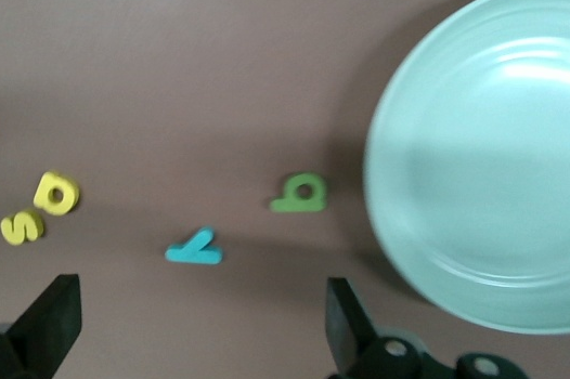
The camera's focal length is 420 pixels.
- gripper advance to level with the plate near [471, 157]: 88 millimeters.
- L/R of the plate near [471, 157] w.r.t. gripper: Right.
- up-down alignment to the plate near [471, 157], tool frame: Up: 36 millimeters.
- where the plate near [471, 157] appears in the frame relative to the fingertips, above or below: Above.
